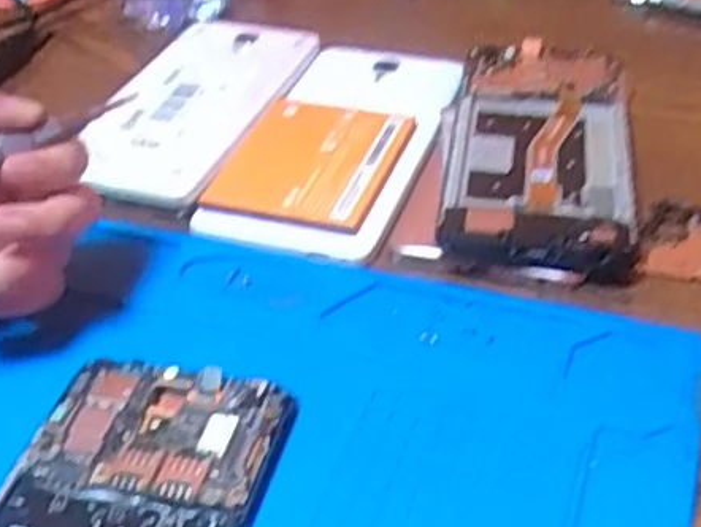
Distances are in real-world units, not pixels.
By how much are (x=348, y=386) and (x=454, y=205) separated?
8.7cm

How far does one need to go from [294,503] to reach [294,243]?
11.5 cm

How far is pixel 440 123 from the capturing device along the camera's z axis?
40.3 centimetres

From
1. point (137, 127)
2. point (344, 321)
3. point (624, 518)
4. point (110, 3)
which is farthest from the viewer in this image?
point (110, 3)

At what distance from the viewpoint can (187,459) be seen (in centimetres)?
27.0

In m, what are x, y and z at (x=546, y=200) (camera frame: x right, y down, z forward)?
(0.075, -0.024, 0.354)

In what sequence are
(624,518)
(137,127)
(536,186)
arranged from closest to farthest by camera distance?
(624,518), (536,186), (137,127)

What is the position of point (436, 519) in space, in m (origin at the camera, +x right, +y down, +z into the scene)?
(0.024, 0.072, 0.259)

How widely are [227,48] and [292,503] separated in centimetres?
26.7

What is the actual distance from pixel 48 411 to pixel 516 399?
145 mm

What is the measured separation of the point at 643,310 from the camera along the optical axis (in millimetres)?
319

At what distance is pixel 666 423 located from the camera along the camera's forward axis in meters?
0.279

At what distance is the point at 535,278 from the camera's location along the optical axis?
330mm

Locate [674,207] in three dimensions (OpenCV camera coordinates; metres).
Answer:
(0.125, -0.021, 0.357)

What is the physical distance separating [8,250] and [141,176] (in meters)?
0.110

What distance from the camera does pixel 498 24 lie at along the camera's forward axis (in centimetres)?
50.0

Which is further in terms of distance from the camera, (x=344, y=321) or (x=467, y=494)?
(x=344, y=321)

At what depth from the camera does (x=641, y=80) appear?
1.411 ft

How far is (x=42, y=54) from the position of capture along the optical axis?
1.640 ft

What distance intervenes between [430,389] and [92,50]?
311 mm

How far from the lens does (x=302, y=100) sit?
17.00 inches

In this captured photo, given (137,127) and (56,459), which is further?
(137,127)

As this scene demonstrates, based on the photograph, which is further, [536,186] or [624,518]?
[536,186]
